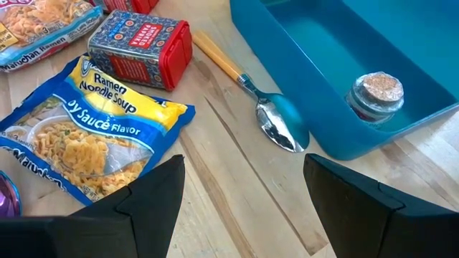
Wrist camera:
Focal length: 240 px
Say how far the tool tip is from the spoon at 280,119. -> Roughly 4.8 inches.
What move do the gripper fingers need, in their own frame, to reach the spice jar at 375,100? -> Right 3.9 inches / up 0.6 inches / forward 2.9 inches.
Sideways and up-down adjustment to point the claw at the red-ended box at 139,45? -> Left 3.7 inches / up 2.0 inches.
Distance of the blue-and-yellow ramen packet from the lens? -> Roughly 7.2 inches.
Give me the side offset to the blue-and-yellow ramen packet, measured from the fingertips. -> Left 4.8 inches.
How far in front of the end effector tip, along its axis, is the red-ended box at 139,45? -> Roughly 5.4 inches.
